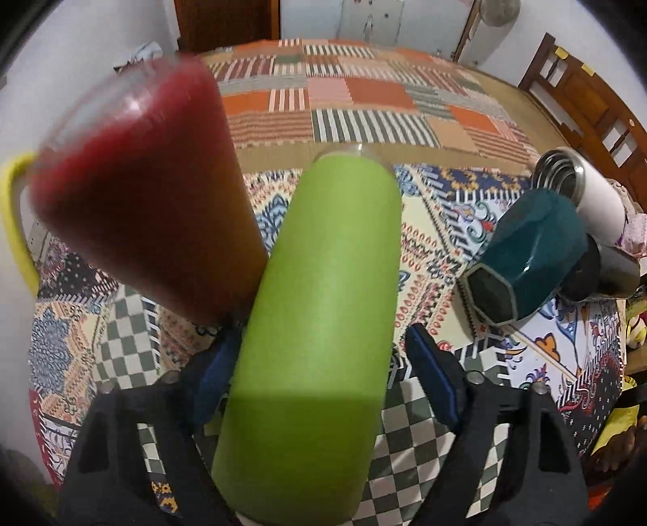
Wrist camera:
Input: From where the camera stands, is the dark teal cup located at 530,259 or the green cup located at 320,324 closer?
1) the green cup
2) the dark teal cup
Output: 1)
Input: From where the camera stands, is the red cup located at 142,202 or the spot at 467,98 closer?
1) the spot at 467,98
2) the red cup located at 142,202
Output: 2)
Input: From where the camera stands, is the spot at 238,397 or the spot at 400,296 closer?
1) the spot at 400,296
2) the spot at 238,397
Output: 2)
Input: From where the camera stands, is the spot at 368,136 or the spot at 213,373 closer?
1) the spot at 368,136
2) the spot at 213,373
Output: 2)
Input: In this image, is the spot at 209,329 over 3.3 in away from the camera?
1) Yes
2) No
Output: 1)
